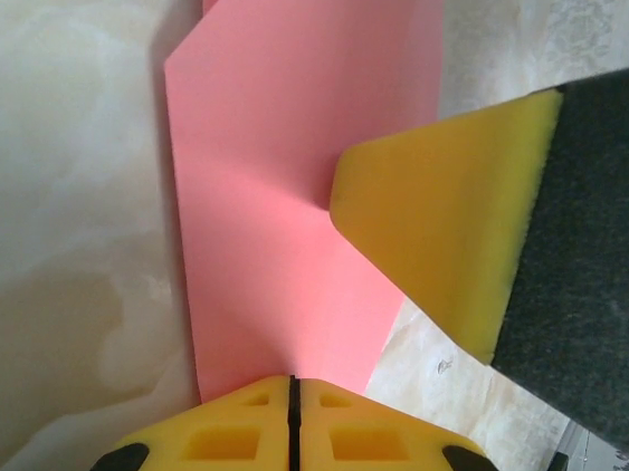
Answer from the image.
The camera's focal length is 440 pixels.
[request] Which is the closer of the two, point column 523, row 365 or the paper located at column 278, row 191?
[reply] Point column 523, row 365.
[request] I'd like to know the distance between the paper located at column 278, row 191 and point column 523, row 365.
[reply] 2.3 inches.
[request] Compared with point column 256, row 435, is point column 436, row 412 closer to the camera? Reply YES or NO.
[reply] NO.
